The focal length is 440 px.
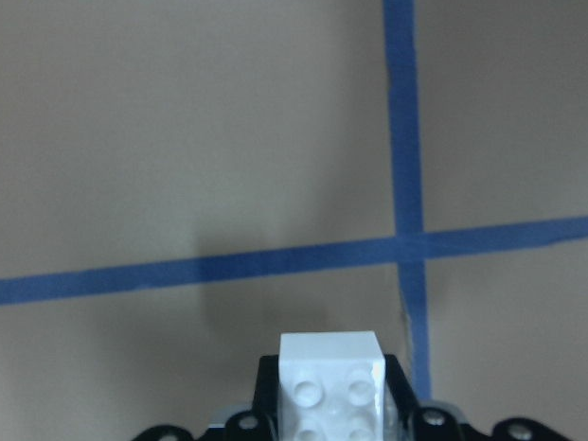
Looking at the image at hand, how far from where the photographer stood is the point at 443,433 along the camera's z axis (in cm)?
10.6

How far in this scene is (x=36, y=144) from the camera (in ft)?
0.499

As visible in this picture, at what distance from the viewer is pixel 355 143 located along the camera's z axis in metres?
0.154

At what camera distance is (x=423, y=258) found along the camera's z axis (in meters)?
0.162

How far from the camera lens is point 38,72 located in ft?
0.484

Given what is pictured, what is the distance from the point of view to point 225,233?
0.159 metres

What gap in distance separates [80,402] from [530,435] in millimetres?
157

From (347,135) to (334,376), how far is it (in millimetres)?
80

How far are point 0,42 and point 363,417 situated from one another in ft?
0.557

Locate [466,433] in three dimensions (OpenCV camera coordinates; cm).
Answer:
(4.2, 5.3, 10.7)

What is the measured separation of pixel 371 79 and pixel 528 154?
6.2 cm

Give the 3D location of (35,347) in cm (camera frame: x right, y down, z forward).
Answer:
(-9.9, 4.9, 16.7)

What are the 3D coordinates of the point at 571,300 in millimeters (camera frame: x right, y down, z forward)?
(105, 30, 166)

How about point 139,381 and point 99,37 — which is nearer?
point 99,37

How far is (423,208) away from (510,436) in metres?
0.078

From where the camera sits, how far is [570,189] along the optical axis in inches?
6.19

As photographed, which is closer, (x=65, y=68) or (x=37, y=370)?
(x=65, y=68)

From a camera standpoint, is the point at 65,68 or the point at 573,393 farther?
the point at 573,393

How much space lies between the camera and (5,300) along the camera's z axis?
0.163 m

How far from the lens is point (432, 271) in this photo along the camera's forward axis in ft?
0.534

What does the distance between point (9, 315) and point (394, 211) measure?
148mm
